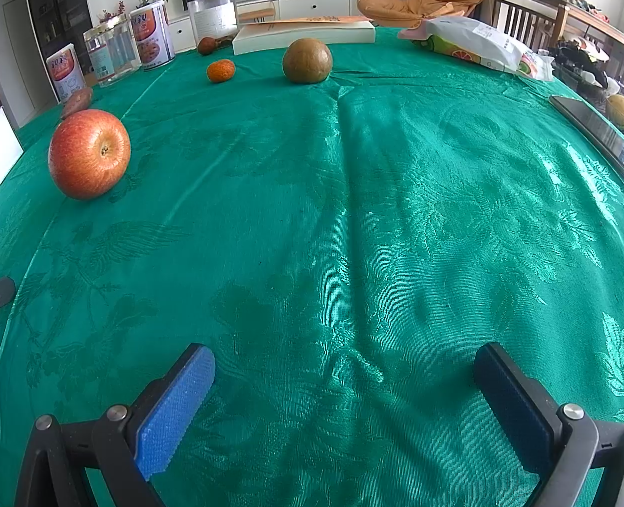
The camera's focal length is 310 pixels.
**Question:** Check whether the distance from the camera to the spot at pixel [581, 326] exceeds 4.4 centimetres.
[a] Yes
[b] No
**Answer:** a

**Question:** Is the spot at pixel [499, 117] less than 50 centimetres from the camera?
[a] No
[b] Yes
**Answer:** b

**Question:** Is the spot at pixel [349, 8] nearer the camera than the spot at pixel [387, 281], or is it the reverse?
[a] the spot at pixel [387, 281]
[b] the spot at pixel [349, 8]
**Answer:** a

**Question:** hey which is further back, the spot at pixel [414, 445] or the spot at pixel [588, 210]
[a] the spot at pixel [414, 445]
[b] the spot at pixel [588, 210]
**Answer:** b

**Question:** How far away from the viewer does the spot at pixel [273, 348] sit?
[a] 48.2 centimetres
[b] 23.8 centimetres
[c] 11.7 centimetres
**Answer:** c

